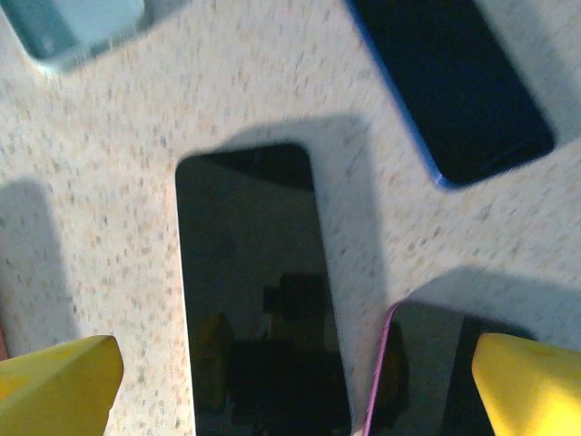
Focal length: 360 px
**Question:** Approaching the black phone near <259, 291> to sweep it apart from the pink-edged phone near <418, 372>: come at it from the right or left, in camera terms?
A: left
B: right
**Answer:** B

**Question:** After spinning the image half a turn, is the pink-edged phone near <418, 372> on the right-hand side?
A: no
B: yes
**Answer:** A

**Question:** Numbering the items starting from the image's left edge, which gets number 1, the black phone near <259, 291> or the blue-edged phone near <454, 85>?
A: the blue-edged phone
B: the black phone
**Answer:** B

